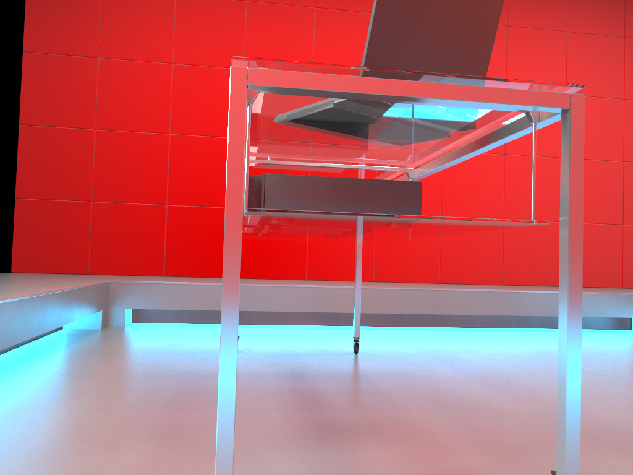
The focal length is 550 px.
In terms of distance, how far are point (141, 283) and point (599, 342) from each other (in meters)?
2.52

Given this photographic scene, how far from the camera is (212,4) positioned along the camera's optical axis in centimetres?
392

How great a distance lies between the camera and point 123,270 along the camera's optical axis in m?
3.77

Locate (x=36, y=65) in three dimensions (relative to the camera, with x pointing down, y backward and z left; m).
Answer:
(-1.17, -3.74, 1.91)

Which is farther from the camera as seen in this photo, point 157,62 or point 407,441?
point 157,62

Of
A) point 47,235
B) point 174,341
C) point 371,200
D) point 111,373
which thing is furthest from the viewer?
point 47,235

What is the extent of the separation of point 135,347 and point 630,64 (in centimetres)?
428

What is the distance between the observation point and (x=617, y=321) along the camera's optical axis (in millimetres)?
3634

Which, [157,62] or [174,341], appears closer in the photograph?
[174,341]

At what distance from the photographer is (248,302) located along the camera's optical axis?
3094 millimetres

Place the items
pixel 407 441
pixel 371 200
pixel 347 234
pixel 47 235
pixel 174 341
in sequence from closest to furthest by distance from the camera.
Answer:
pixel 371 200, pixel 407 441, pixel 347 234, pixel 174 341, pixel 47 235

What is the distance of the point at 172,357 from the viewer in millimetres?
2152

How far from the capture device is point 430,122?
110cm

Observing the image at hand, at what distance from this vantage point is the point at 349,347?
2531 mm

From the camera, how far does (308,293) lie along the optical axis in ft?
10.3

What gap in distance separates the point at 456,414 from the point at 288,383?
55cm

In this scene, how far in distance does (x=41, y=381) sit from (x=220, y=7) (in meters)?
3.07

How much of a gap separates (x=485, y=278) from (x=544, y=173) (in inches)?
37.2

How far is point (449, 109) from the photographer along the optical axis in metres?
1.01

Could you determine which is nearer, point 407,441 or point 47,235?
point 407,441

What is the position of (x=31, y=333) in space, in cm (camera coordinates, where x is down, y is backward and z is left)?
(33, -189, 98)

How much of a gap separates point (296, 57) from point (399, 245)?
1.57m

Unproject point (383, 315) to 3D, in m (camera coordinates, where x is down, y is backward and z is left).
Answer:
(0.48, -3.41, -0.42)
